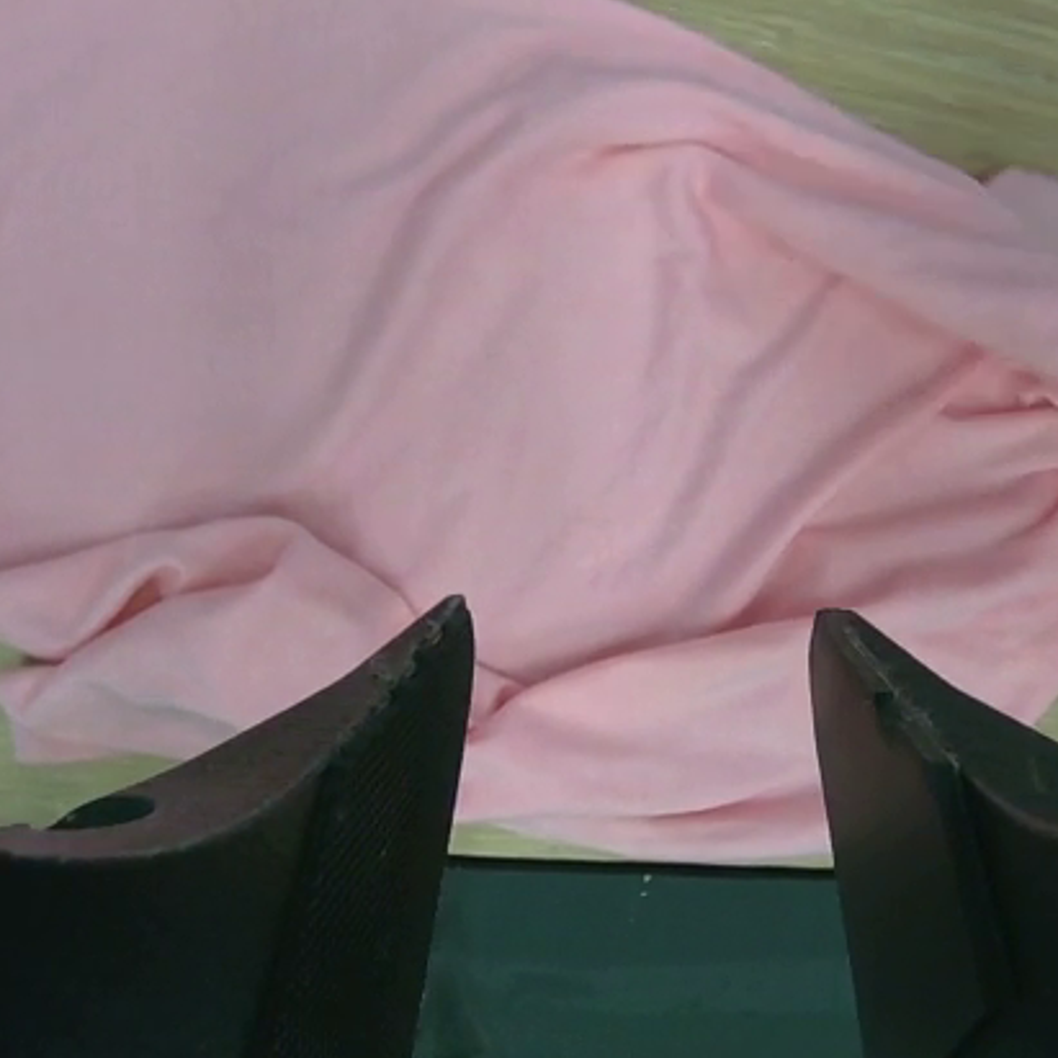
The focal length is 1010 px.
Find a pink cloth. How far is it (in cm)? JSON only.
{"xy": [317, 287], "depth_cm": 34.3}
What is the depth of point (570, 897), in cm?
39.7
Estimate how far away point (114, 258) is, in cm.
32.9
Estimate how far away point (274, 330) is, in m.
0.343
